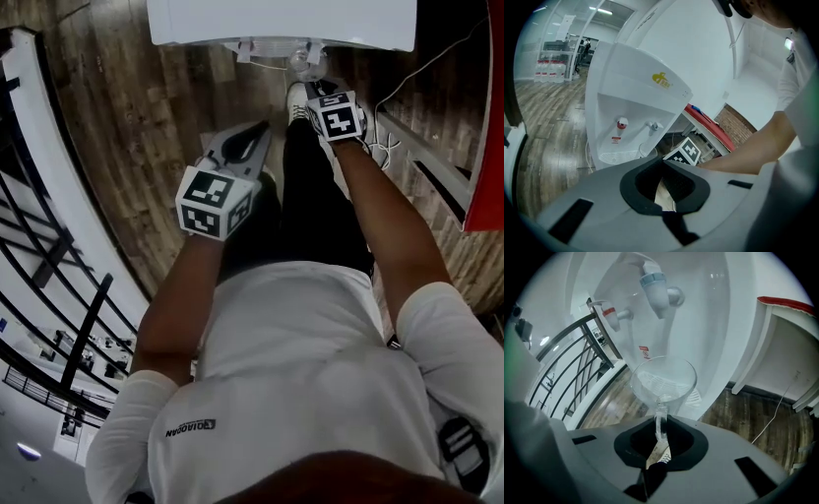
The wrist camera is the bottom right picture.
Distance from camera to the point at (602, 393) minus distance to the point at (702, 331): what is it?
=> Approximately 85.2 centimetres.
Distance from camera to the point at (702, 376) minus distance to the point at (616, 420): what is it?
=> Approximately -51.7 centimetres.
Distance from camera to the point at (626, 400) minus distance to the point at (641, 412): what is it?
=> Approximately 12.3 centimetres.
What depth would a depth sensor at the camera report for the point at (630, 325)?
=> I'd estimate 14.1 centimetres.
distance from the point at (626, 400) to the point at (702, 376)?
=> Best guess: 86.7 centimetres.
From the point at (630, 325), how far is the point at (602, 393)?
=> approx 122.7 centimetres
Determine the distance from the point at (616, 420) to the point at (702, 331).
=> ~94.6 centimetres
